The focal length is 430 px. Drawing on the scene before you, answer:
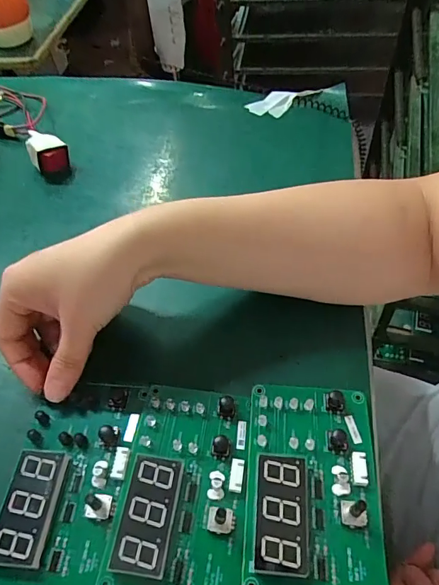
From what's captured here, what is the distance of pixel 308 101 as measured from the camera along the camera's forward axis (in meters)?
0.516

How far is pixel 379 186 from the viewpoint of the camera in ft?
1.046

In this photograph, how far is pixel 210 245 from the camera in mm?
279

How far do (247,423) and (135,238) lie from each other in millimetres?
138

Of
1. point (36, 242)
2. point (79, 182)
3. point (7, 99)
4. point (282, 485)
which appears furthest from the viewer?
point (7, 99)

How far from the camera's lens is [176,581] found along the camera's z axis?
0.755 feet

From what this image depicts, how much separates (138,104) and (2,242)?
0.247 meters

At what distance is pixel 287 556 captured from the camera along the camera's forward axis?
22.7cm

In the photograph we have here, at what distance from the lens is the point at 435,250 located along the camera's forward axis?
299mm

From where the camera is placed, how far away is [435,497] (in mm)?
420

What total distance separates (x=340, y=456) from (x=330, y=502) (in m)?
0.027

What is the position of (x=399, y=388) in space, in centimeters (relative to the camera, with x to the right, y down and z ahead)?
(20.0, 10.7, 47.7)

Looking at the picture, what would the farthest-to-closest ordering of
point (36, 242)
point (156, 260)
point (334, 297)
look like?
point (36, 242) > point (334, 297) > point (156, 260)

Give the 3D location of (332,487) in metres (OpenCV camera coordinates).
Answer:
(0.067, 0.116, 0.254)

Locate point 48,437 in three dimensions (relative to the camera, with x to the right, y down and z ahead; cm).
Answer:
(-11.0, 9.3, 28.0)

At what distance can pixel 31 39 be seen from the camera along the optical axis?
707 mm

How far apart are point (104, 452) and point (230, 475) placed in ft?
0.267

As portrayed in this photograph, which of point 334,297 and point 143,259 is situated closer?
point 143,259

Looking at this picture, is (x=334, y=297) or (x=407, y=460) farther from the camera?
(x=407, y=460)

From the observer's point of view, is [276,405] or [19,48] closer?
[276,405]

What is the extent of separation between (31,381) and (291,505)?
184mm

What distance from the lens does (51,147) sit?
0.437 metres

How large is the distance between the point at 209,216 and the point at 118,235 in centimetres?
5.7
